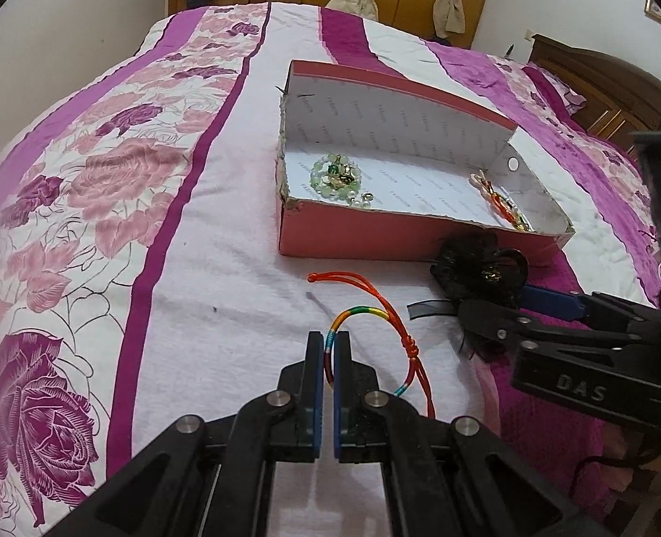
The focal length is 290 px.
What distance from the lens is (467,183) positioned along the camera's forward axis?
0.968 ft

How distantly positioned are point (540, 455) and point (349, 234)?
0.652 feet

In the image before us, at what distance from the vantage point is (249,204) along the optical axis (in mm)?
210

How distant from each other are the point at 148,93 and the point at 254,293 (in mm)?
408

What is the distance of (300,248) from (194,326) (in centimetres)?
8.0

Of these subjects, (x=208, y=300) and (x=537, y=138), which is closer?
(x=208, y=300)

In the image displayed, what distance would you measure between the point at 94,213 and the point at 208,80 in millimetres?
309

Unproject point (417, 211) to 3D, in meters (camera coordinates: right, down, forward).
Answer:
(0.074, -0.048, 0.237)

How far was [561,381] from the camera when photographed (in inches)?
3.00

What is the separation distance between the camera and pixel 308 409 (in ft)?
0.25

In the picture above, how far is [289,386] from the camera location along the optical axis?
8.7 cm

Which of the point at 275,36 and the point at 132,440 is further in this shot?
the point at 275,36

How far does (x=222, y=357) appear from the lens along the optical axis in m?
0.14

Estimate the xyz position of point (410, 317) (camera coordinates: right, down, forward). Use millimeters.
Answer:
(49, 30, 173)

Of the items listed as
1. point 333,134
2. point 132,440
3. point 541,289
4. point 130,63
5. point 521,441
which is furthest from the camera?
point 130,63

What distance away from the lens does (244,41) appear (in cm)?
65.2

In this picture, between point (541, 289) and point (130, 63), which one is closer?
point (541, 289)

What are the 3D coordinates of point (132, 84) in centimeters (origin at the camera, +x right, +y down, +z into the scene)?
(-37.0, -34.6, 36.7)

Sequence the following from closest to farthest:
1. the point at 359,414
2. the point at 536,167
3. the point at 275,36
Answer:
1. the point at 359,414
2. the point at 536,167
3. the point at 275,36

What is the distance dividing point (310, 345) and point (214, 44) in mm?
914

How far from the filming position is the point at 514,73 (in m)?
1.00

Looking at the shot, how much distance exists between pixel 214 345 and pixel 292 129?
226 mm

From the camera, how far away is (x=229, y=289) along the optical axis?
0.16 m
